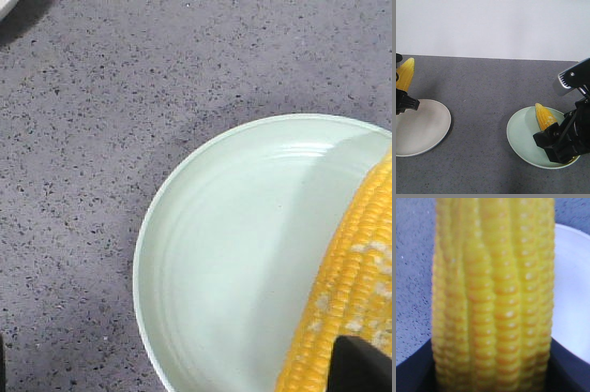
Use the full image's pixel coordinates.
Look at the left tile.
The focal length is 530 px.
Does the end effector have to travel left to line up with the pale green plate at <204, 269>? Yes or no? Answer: No.
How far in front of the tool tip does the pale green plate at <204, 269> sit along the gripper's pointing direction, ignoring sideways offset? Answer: About 0.164 metres.
